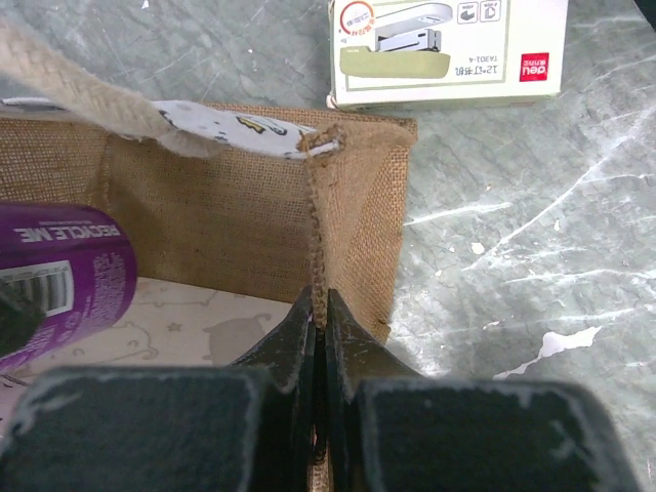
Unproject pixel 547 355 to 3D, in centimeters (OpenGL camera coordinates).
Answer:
(14.3, -6.9, -25.8)

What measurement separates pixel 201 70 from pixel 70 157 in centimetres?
10.0

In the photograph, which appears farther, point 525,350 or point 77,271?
point 525,350

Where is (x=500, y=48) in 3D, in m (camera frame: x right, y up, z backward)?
(0.083, 0.096, -0.191)

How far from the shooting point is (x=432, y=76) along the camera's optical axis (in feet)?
0.655

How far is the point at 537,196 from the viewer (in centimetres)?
23.6

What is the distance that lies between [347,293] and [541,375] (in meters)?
0.144

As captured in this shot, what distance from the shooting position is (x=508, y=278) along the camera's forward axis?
0.824ft

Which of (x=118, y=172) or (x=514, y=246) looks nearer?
(x=514, y=246)

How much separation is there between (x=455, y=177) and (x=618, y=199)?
91 millimetres

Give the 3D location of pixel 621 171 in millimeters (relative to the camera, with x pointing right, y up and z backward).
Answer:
(165, 43, -223)

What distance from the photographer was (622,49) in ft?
0.685

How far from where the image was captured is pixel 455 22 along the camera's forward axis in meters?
0.192

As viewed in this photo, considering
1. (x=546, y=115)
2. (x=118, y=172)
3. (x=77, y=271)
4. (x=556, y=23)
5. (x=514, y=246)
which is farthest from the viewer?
(x=118, y=172)

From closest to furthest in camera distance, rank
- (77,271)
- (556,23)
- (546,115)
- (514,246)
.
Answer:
(77,271) → (556,23) → (546,115) → (514,246)

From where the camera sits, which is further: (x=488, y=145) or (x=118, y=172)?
(x=118, y=172)

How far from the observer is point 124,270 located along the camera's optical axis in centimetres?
18.1

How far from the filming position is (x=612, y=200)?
22.7cm

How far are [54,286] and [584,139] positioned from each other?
266mm

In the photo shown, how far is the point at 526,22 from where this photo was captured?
0.187 meters

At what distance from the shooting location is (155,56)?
26.9cm

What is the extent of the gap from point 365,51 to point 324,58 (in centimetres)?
4.9

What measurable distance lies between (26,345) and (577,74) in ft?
0.929
